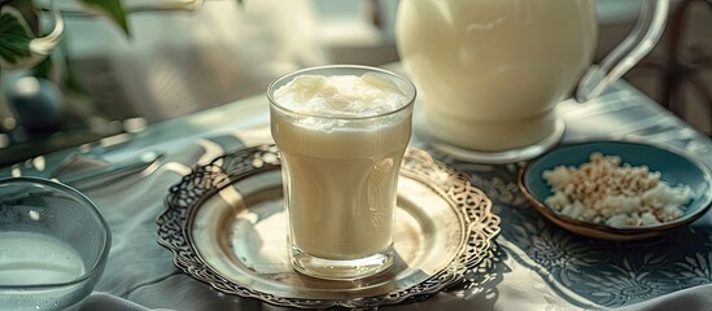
(1) What gripper opening do I need for the glass of milky drink @ (340, 166) (millimeters)? Answer in a sentence.
Solution: That'd be about 60 millimeters.
(2) how long is the thing, the glass of milky drink @ (340, 166)
Answer in millimeters. Tell me briefly.
Solution: Best guess, 110 millimeters.
(3) distance the white crumbly food on plate @ (615, 193) and the glass of milky drink @ (340, 166)
Answer in millimeters. Tell me briefly.
Solution: Close to 168 millimeters.
(4) how long is the thing, the white crumbly food on plate
Answer in millimeters. Tell me briefly.
Solution: Probably 80 millimeters.
